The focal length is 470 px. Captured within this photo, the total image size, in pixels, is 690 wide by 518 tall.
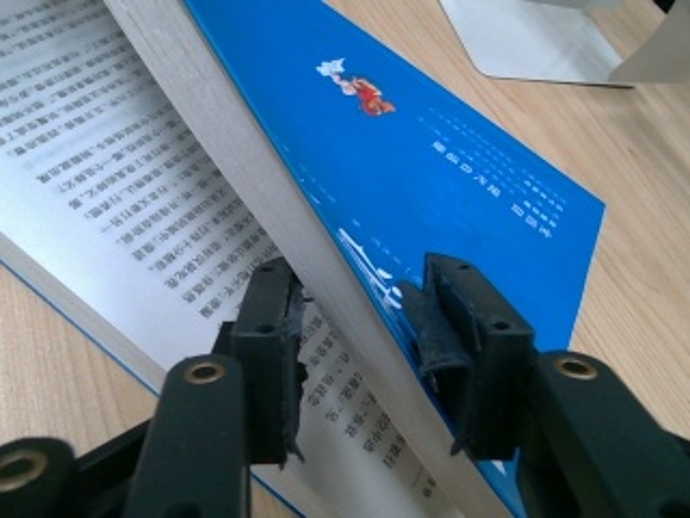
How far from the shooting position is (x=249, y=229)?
0.558 feet

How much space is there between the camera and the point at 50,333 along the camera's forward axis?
13.6 cm

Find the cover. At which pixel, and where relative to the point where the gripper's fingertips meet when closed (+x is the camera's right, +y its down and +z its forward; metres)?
(423, 162), offset (0.025, -0.041, 0.057)

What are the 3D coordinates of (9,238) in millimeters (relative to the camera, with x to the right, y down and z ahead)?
(-103, -6, 138)

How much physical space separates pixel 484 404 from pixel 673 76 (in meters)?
0.322

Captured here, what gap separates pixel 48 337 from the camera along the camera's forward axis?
13.6 cm

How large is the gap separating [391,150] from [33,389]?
134mm

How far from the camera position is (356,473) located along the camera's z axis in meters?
0.144

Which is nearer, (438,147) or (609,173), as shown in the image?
(438,147)

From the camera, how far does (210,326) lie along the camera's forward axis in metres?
0.143

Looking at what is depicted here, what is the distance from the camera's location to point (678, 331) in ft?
0.738

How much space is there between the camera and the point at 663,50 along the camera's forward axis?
273mm

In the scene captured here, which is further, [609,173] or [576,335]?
[609,173]

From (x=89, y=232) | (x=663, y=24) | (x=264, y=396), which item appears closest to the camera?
(x=264, y=396)

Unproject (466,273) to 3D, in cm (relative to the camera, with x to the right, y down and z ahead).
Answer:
(2.3, 0.3, 9.2)

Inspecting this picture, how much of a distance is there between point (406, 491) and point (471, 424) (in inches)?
3.16

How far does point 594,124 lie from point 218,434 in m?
0.308

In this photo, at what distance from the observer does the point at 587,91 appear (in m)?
0.309
